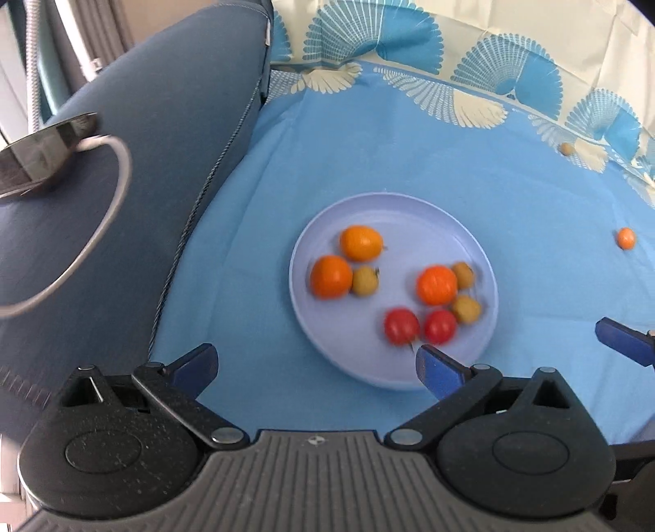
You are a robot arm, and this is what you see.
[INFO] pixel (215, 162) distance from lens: 30.1 centimetres
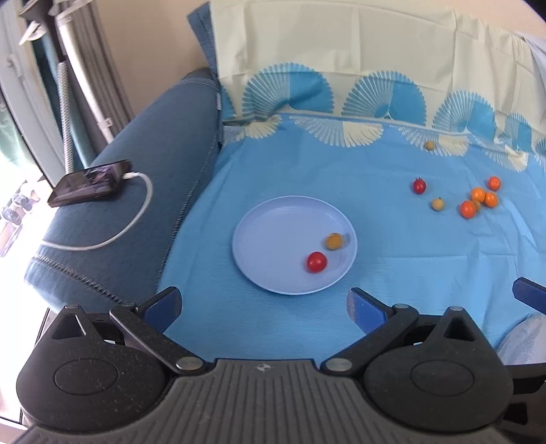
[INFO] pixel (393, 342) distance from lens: 7.0 centimetres
